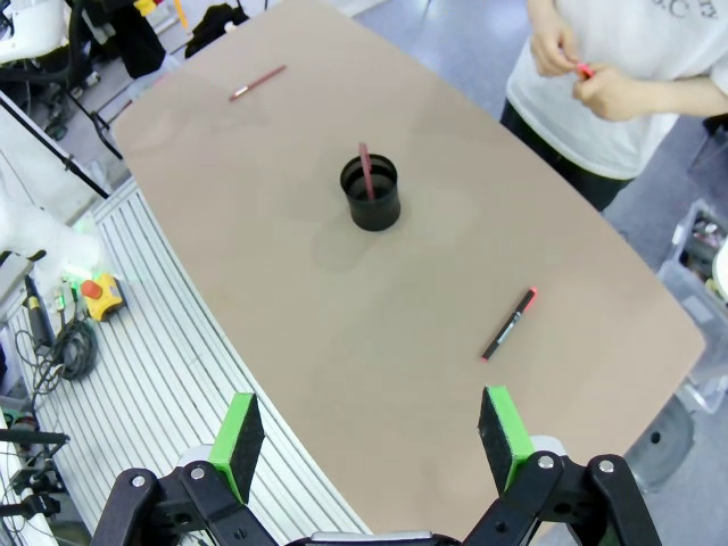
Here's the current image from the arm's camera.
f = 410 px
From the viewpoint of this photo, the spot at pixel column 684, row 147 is 162 centimetres away.
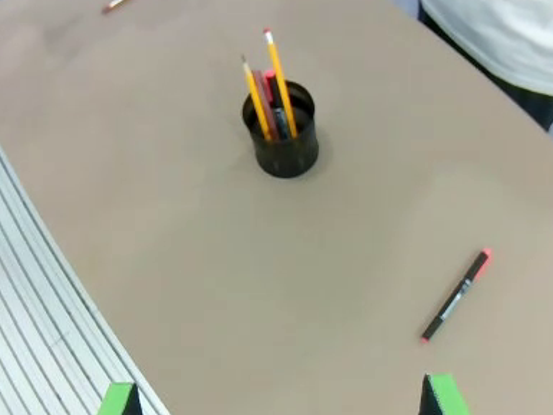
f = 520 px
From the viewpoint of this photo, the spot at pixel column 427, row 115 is 67 centimetres away.
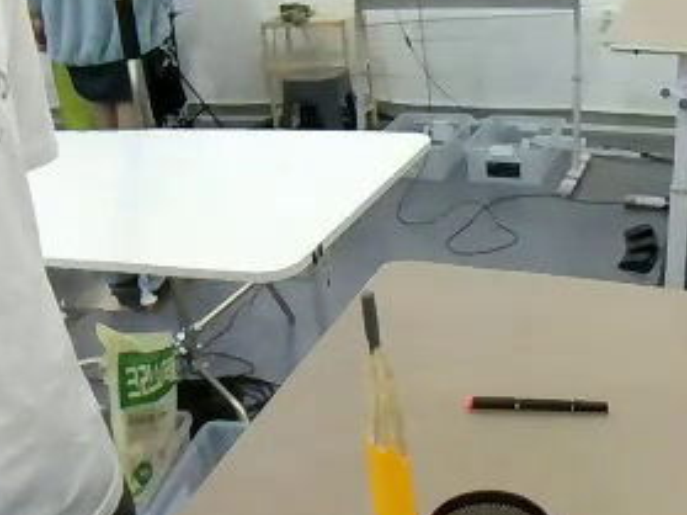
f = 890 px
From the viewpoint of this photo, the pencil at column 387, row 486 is 14 centimetres away.
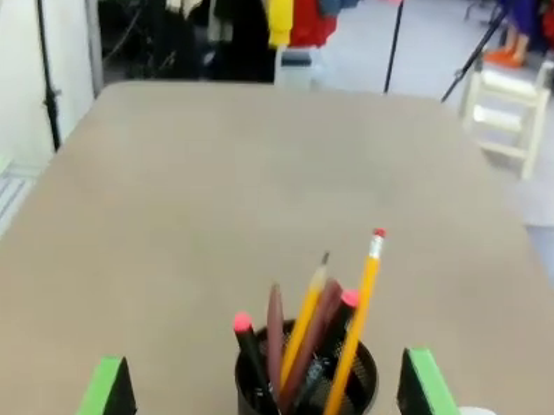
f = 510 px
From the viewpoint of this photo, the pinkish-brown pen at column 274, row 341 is 30 centimetres away.
